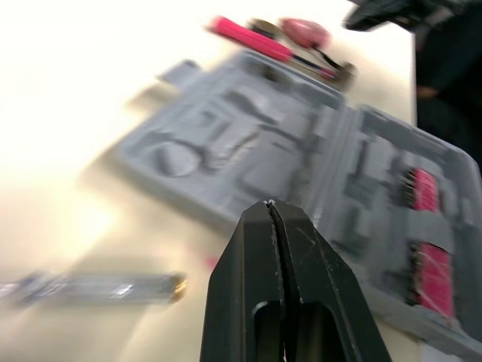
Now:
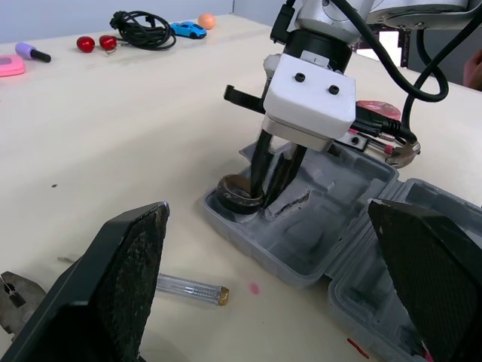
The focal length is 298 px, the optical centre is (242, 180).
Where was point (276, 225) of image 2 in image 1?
[226, 174]
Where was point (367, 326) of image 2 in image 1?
[362, 285]
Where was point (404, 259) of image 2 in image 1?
on the gripper
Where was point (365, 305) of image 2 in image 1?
[349, 257]
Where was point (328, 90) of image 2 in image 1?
out of view
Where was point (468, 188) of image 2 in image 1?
[404, 112]
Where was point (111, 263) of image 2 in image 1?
on the gripper
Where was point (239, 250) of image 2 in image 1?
[183, 213]
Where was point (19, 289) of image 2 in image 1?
out of view
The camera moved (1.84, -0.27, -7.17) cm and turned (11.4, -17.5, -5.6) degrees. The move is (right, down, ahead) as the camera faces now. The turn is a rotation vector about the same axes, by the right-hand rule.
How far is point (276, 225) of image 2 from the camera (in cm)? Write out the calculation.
Match in image 1: (226, 174)
Lens distortion: small
With the camera's turn undone = (226, 174) rotated by (-11.4, 17.5, 5.6) degrees = (317, 238)
Parallax in x = 317 − 276 = 41 px
Pixels from centre = 317 − 242 = 75 px
Depth = (focal length × move right − pixels from centre × move ahead) ÷ parallax = (298 × 1.84 − 75 × (-7.17)) ÷ 41 = (548.32 − (-537.75)) ÷ 41 = 1086.07 ÷ 41 = 26.5 cm
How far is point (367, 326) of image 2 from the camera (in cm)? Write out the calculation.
Match in image 1: (362, 285)
Lens distortion: small
With the camera's turn undone = (362, 285) rotated by (-11.4, 17.5, 5.6) degrees = (492, 411)
Parallax in x = 492 − 367 = 125 px
Pixels from centre = 492 − 242 = 250 px
Depth = (focal length × move right − pixels from centre × move ahead) ÷ parallax = (298 × 1.84 − 250 × (-7.17)) ÷ 125 = (548.32 − (-1792.5)) ÷ 125 = 2340.82 ÷ 125 = 18.7 cm
